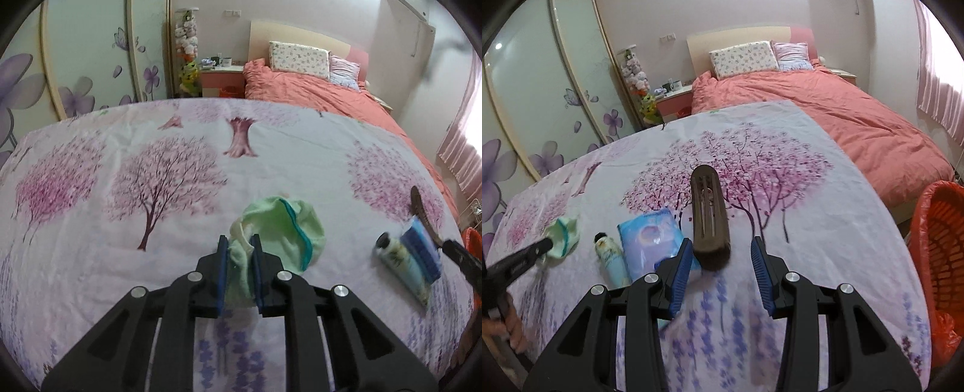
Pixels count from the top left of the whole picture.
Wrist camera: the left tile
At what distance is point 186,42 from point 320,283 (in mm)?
2077

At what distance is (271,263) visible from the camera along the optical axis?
87 mm

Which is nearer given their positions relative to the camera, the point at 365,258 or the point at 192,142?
the point at 365,258

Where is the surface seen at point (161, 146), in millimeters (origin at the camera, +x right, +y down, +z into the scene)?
(-96, -62, 207)

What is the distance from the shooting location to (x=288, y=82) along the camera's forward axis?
123.1 centimetres

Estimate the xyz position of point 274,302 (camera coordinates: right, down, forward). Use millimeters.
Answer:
(14, 42, 65)

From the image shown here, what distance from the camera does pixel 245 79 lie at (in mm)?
1352

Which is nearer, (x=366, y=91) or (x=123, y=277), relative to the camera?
(x=123, y=277)

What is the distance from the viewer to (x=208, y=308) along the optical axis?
62mm

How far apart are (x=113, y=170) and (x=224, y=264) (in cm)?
17.7

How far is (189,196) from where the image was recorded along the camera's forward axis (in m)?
0.161

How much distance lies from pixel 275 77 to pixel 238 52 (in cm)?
72.2

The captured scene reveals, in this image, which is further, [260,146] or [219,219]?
[260,146]

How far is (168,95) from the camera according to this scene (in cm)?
178.7

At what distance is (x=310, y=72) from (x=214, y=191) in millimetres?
1938

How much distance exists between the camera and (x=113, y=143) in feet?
0.686

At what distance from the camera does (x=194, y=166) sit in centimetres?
18.7
